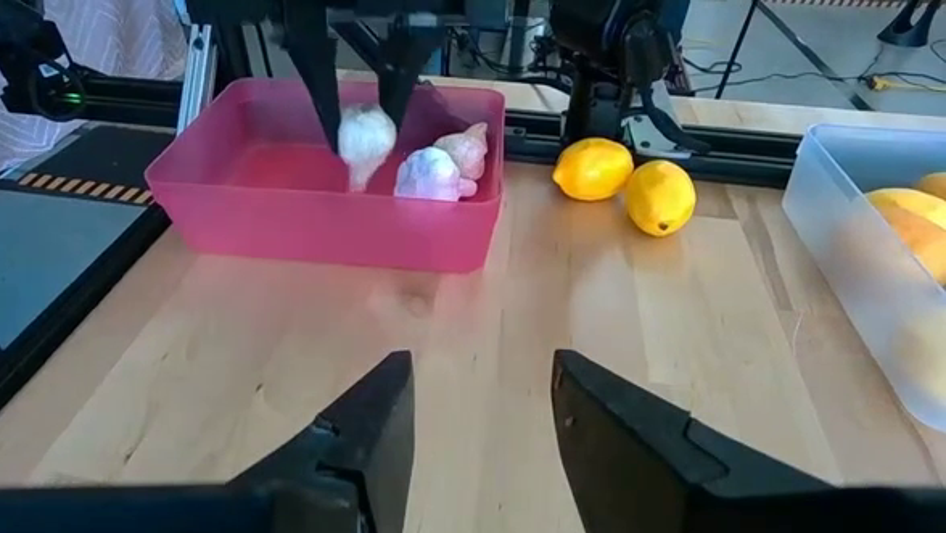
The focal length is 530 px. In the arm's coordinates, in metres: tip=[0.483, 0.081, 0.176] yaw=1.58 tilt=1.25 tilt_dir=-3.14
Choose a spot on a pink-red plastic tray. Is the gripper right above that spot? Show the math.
Pink-red plastic tray: pixel (264, 210)
Spot straight below the gripper: below the picture
Error right in the picture ~ -0.124 m
Error up in the picture ~ 0.245 m
Picture right, in the arm's axes = (cos(yaw), sin(yaw)) = (cos(1.58), sin(1.58)) = (-0.009, 1.000)
Picture up, in the arm's axes = (-sin(yaw), cos(yaw)) = (-1.000, -0.009)
Move = error right * picture right + error up * picture up = -0.124 * (-0.009, 1.000) + 0.245 * (-1.000, -0.009) = (-0.244, -0.126) m
New position = tip + move = (0.483, 0.081) + (-0.244, -0.126) = (0.239, -0.045) m
Length of the move = sqrt((-0.244)**2 + (-0.126)**2) = 0.275 m
Lined up (within 0.02 m)? 0.275 >= 0.02, so no
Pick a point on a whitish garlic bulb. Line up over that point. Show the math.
Whitish garlic bulb: pixel (364, 129)
Spot straight below the gripper: below the picture
Error right in the picture ~ -0.049 m
Error up in the picture ~ 0.237 m
Picture right, in the arm's axes = (cos(yaw), sin(yaw)) = (cos(1.58), sin(1.58)) = (-0.009, 1.000)
Picture up, in the arm's axes = (-sin(yaw), cos(yaw)) = (-1.000, -0.009)
Move = error right * picture right + error up * picture up = -0.049 * (-0.009, 1.000) + 0.237 * (-1.000, -0.009) = (-0.237, -0.051) m
New position = tip + move = (0.483, 0.081) + (-0.237, -0.051) = (0.246, 0.030) m
Length of the move = sqrt((-0.237)**2 + (-0.051)**2) = 0.242 m
Lined up before the move (within 0.02 m)? 0.242 >= 0.02, so no
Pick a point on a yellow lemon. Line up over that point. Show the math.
Yellow lemon: pixel (594, 163)
Spot straight below the gripper: below the picture
Error right in the picture ~ 0.129 m
Error up in the picture ~ 0.329 m
Picture right, in the arm's axes = (cos(yaw), sin(yaw)) = (cos(1.58), sin(1.58)) = (-0.009, 1.000)
Picture up, in the arm's axes = (-sin(yaw), cos(yaw)) = (-1.000, -0.009)
Move = error right * picture right + error up * picture up = 0.129 * (-0.009, 1.000) + 0.329 * (-1.000, -0.009) = (-0.330, 0.126) m
New position = tip + move = (0.483, 0.081) + (-0.330, 0.126) = (0.153, 0.207) m
Length of the move = sqrt((-0.330)**2 + 0.126**2) = 0.353 m
Lined up before the move (within 0.02 m)? 0.353 >= 0.02, so no
